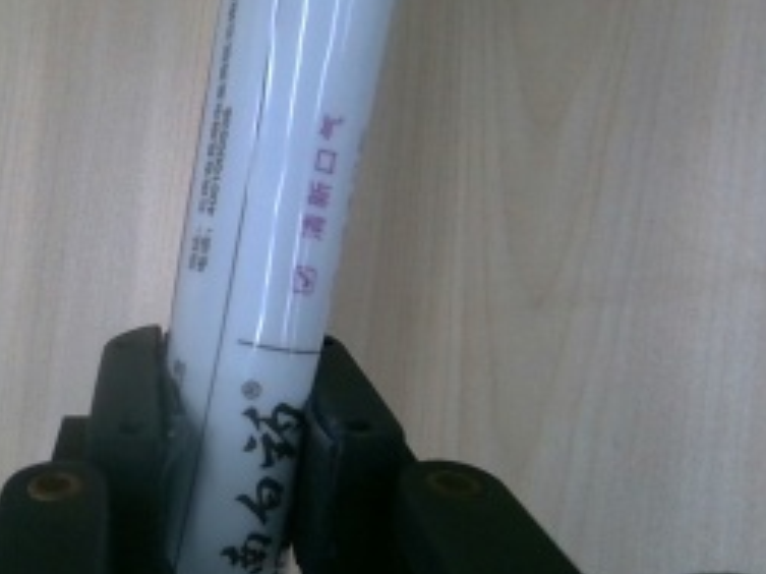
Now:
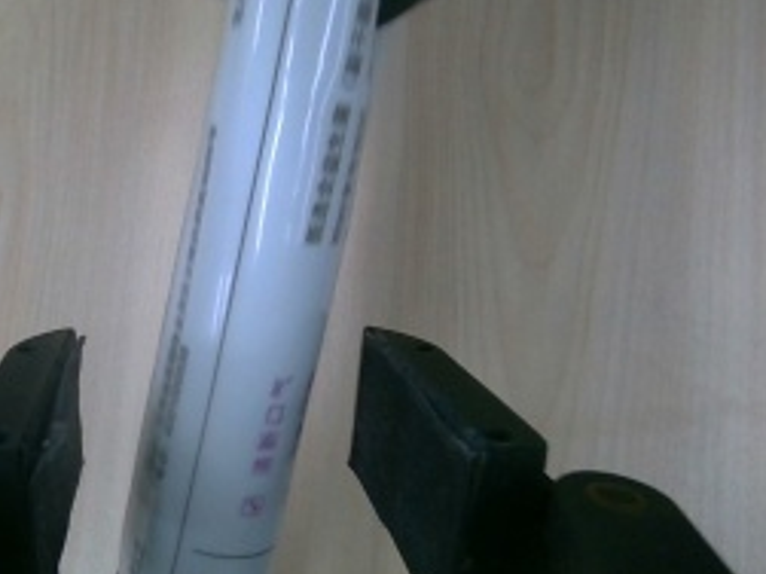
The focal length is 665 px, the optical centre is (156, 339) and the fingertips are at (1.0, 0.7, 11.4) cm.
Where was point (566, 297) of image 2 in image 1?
[577, 157]
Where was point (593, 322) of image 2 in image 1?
[605, 184]
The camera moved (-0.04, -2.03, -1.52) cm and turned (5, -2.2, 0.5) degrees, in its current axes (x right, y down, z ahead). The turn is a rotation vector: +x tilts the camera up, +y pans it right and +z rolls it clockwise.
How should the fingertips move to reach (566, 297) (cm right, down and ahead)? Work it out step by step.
Same point in image 1: (577, 157)
Lens distortion: small
Corrected for the turn = (577, 157) rotated by (-5, 2.2, -0.5) degrees = (603, 211)
Shift in y = 211 − 297 = -86 px
Pixels from centre = 211 − 339 = -128 px
Depth = (focal length × move down − pixels from centre × move ahead) / shift = (665 × (-2.03) − (-128) × (-1.52)) / (-86) = (-1349.95 − 194.56) / (-86) = -1544.51 / (-86) = 18.0 cm
Right of the camera = (x − centre x) × depth / focal length = (566 − 156) × 18.0 / 665 = 11.1 cm
Down from the camera = (y − centre y) × depth / focal length = (297 − 339) × 18.0 / 665 = -1.1 cm
Offset = (right, down, depth) − fingertips = (11.1, -1.1, 18.0) − (1.0, 0.7, 11.4) = (10.1, -1.8, 6.6) cm
Between the fingers? no
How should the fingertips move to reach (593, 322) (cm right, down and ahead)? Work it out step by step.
Same point in image 1: (605, 184)
Lens distortion: small
Corrected for the turn = (605, 184) rotated by (-5, 2.2, -0.5) degrees = (634, 237)
Shift in y = 237 − 322 = -85 px
Pixels from centre = 237 − 339 = -102 px
Depth = (focal length × move down − pixels from centre × move ahead) / shift = (665 × (-2.03) − (-102) × (-1.52)) / (-85) = (-1349.95 − 155.04) / (-85) = -1504.99 / (-85) = 17.7 cm
Right of the camera = (x − centre x) × depth / focal length = (593 − 156) × 17.7 / 665 = 11.6 cm
Down from the camera = (y − centre y) × depth / focal length = (322 − 339) × 17.7 / 665 = -0.5 cm
Offset = (right, down, depth) − fingertips = (11.6, -0.5, 17.7) − (1.0, 0.7, 11.4) = (10.6, -1.2, 6.3) cm
Between the fingers? no
